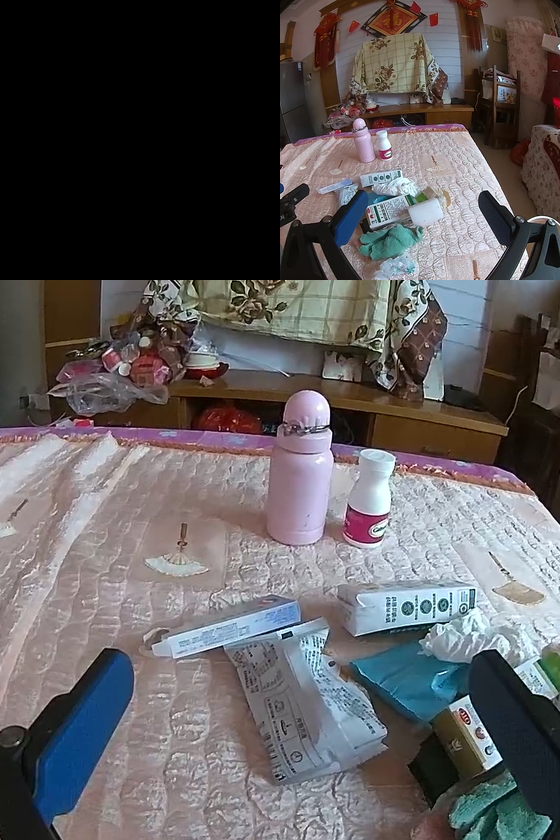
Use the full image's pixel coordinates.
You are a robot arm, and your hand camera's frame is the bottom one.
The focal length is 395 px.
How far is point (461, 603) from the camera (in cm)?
32.1
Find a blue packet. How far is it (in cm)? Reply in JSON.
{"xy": [402, 680], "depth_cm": 27.5}
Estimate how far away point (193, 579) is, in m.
0.380
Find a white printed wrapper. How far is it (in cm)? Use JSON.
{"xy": [308, 703], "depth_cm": 23.5}
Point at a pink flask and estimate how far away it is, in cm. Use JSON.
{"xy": [300, 478], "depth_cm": 40.5}
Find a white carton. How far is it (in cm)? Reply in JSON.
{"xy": [405, 608], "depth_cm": 31.0}
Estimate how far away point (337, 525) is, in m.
0.494
